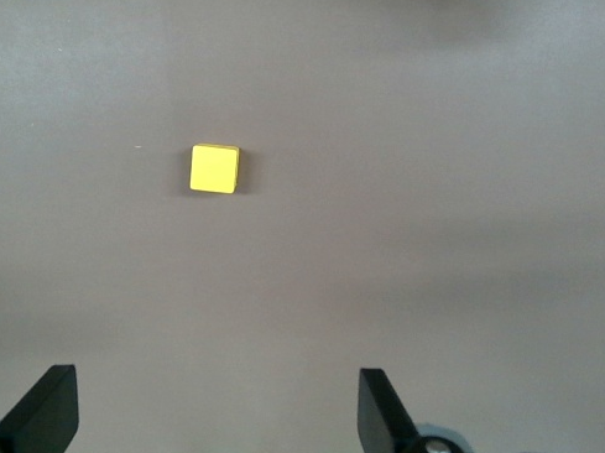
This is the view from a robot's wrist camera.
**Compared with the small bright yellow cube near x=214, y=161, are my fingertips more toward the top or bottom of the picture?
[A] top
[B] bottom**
B

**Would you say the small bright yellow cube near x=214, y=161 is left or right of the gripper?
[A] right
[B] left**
B

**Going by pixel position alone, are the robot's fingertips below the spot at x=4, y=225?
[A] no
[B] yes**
B

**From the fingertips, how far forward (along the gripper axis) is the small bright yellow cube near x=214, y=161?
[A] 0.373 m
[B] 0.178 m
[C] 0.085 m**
A

